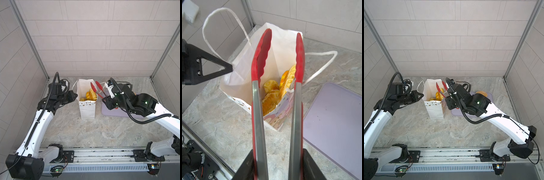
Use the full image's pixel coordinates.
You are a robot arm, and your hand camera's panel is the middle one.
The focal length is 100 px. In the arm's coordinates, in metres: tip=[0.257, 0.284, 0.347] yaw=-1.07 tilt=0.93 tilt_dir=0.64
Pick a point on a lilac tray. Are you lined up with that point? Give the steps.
Lilac tray: pixel (349, 124)
Where the gripper would land if lowered vertically: (292, 151)
Gap right in the image ≈ 0.224 m
Gap up in the image ≈ 0.083 m
Image right, in the arm's axes = (cos(yaw), sin(yaw)) = (cos(-1.07), sin(-1.07)) = (0.480, -0.877)
Image up, in the arm's axes = (-sin(yaw), cos(yaw)) = (0.877, 0.480)
Move = gap right × image right + gap up × image up = 0.224 × (0.480, -0.877) + 0.083 × (0.877, 0.480) = (0.180, -0.157) m
Goal = tip + move = (0.257, 0.284) + (0.180, -0.157) = (0.437, 0.127) m
Distance to move = √(0.180² + (-0.157)²) = 0.239 m
Lined up (within 0.02 m)? 0.239 ≥ 0.02, so no
